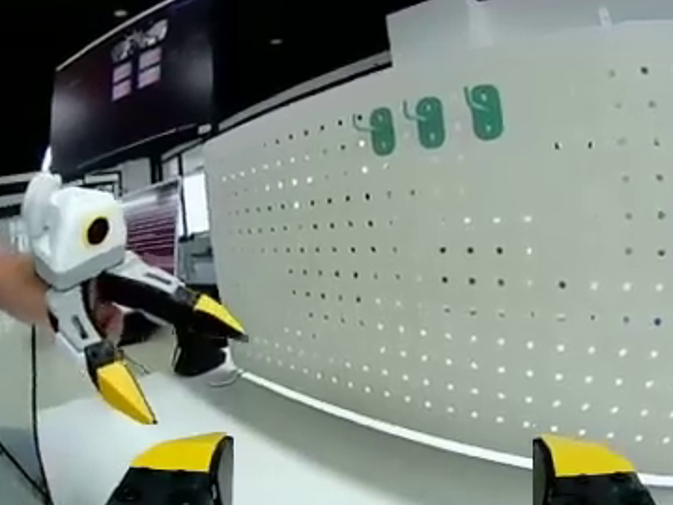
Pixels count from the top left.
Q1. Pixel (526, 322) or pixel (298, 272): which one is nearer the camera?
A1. pixel (526, 322)

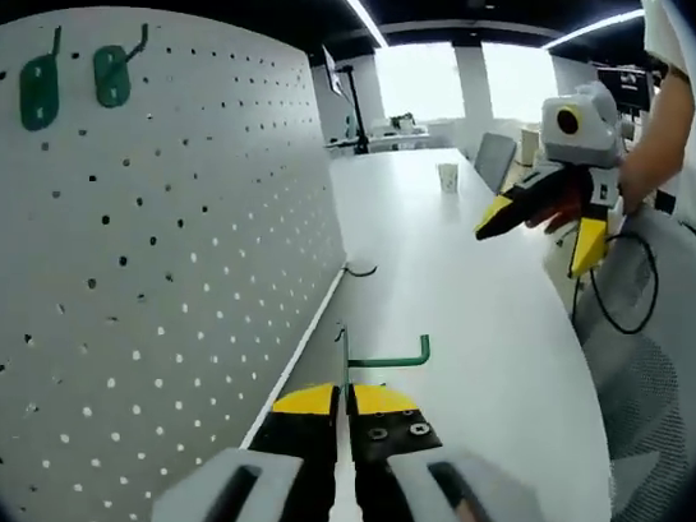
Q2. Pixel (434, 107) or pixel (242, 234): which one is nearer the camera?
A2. pixel (242, 234)

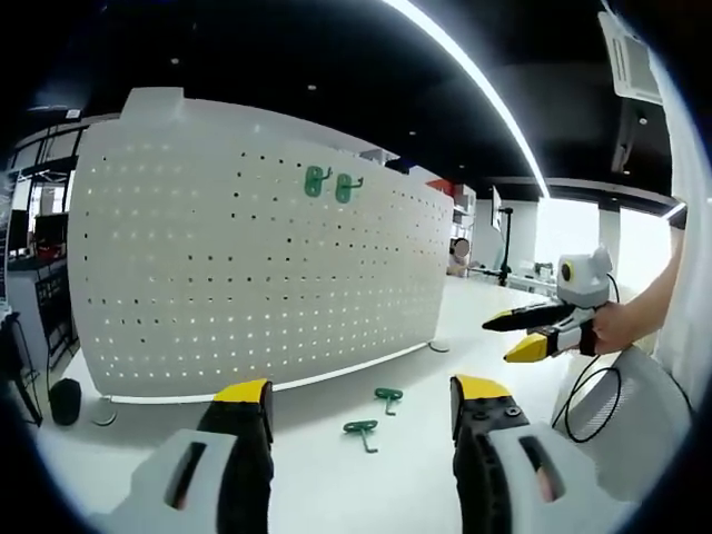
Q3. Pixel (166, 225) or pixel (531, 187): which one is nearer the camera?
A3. pixel (166, 225)

